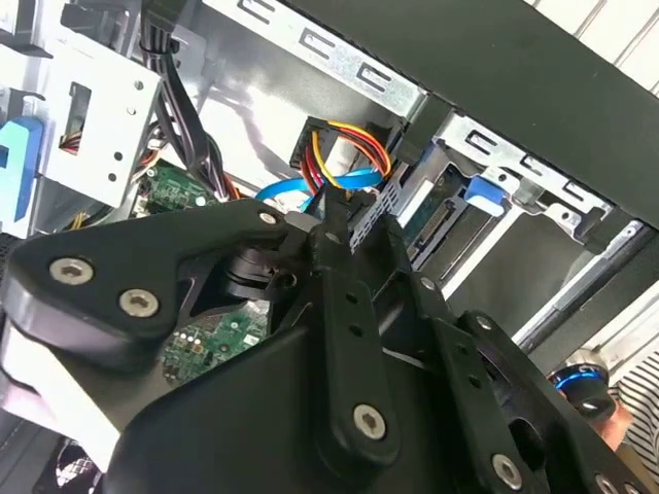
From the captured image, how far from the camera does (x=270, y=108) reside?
0.309 meters

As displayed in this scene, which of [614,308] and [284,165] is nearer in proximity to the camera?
[614,308]

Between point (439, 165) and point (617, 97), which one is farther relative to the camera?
point (439, 165)

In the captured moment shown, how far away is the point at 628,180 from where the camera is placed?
0.152m

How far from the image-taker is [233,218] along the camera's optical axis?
0.103m

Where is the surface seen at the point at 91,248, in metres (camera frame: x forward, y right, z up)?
(0.073, -0.043, -0.001)

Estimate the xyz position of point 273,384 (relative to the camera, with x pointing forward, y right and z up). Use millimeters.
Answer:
(70, -9, -24)

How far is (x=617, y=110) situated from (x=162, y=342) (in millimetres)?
160

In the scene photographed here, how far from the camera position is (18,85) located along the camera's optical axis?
0.475 ft

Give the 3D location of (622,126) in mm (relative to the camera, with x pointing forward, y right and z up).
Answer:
(142, 104, 42)

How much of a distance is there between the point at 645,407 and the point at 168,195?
2.493 ft

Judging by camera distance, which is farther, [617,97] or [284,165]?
[284,165]

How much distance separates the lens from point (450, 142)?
152 mm

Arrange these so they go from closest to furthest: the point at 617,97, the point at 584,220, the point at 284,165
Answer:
the point at 617,97, the point at 584,220, the point at 284,165

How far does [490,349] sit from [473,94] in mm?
85

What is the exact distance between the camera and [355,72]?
139mm

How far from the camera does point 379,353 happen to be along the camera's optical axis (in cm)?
7.8

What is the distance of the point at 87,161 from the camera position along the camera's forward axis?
0.163m

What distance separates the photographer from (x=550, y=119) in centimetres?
14.2

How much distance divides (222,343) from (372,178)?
25.7 centimetres

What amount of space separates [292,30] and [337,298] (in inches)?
3.69

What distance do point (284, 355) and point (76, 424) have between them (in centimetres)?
3.5

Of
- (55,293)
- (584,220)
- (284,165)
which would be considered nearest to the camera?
(55,293)
